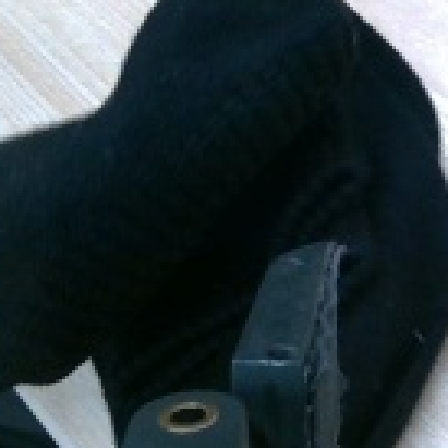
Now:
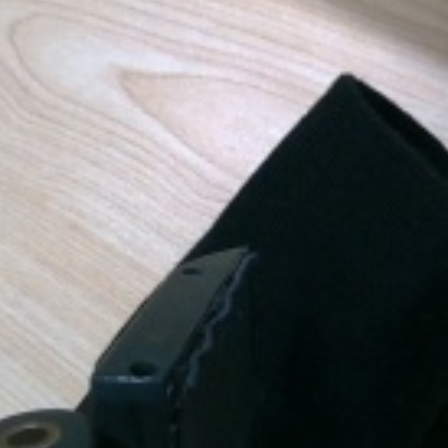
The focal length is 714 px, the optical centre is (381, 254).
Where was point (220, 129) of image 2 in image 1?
[417, 31]
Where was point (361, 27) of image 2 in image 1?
out of view
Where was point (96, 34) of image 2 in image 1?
out of view
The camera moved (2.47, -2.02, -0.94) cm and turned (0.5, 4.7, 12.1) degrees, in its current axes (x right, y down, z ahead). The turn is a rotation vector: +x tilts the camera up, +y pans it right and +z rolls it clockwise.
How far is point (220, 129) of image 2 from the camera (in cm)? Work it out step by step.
In image 1: (417, 31)
Lens distortion: small
Corrected for the turn = (417, 31) rotated by (-0.5, -4.7, -12.1) degrees = (312, 41)
Disparity in x = 312 − 220 = 92 px
Pixels from centre = 312 − 381 = -69 px
Depth = (focal length × move right − pixels from centre × move ahead) ÷ disparity = (714 × 2.47 − (-69) × (-0.94)) ÷ 92 = (1763.58 − 64.86) ÷ 92 = 1698.72 ÷ 92 = 18.5 cm
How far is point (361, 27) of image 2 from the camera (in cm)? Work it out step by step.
In image 1: out of view, so can't triangulate
Depth by eye ≈ 18.7 cm
